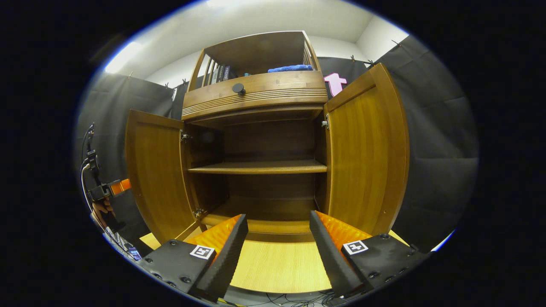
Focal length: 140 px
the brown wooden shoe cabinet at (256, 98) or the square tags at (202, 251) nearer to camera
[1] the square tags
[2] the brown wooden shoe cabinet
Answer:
1
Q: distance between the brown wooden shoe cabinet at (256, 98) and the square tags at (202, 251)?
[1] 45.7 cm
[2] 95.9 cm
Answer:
1
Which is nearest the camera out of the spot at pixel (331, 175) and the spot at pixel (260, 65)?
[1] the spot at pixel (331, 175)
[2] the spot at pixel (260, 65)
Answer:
1
